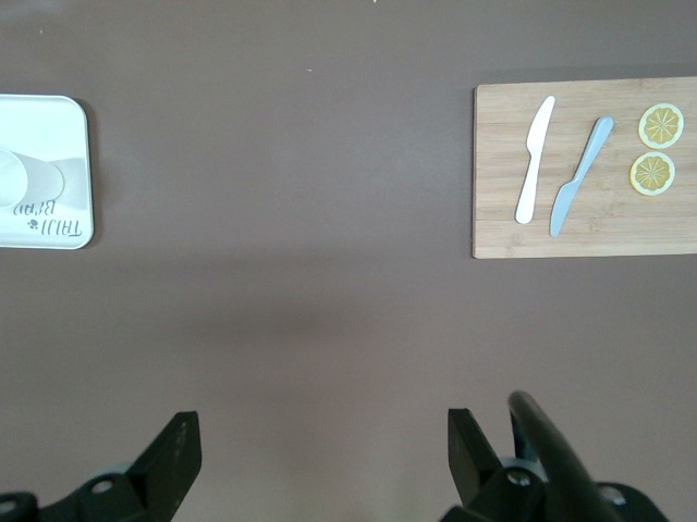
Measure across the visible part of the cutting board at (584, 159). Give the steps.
Real size ≈ 23.7 cm
Edges: (584, 81), (584, 256)
Apparent size = 256 - 81 = 175 px
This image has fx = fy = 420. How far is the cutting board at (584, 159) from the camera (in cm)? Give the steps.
Depth = focal length * real size / apparent size = 420 * 23.7 / 175 = 56.9 cm
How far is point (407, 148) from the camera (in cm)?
59.6
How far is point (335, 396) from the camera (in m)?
0.652
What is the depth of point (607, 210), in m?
0.582
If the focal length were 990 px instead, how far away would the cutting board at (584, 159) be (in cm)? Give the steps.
Depth = focal length * real size / apparent size = 990 * 23.7 / 175 = 134.1 cm
